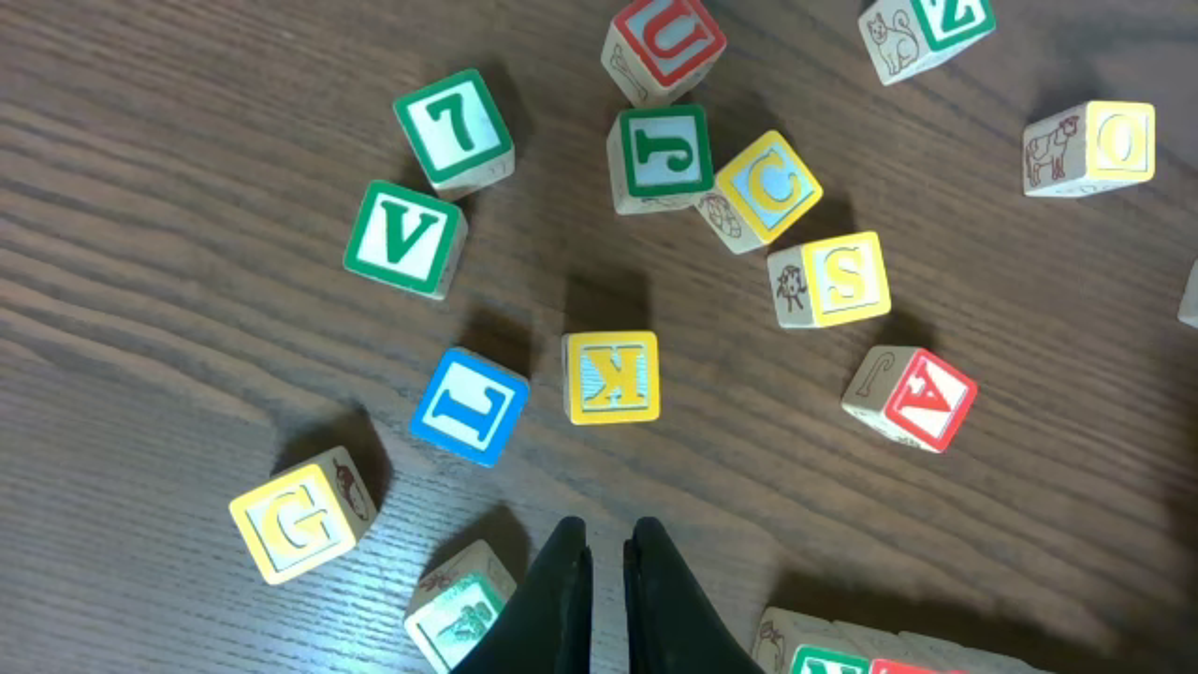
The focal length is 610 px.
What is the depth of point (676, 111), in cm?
20.5
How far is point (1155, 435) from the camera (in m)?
0.266
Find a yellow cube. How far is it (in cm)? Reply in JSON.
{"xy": [613, 380], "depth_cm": 20.2}
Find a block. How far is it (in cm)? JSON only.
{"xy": [306, 515], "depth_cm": 18.9}
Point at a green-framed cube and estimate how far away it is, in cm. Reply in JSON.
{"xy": [409, 231], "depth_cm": 19.3}
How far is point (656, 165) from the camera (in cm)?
20.4
